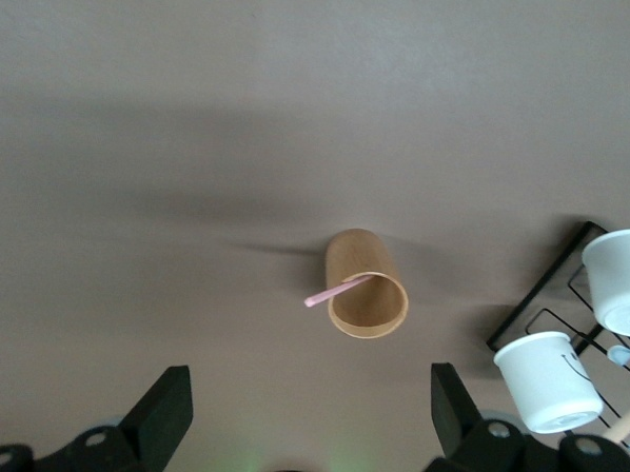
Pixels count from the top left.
finger-to-round wooden holder at x=365, y=298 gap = 335 mm.
tool tip to the thin pink chopstick at x=337, y=290 along axis = 234 mm.
the thin pink chopstick at x=337, y=290 lateral side relative to the gripper = Right.
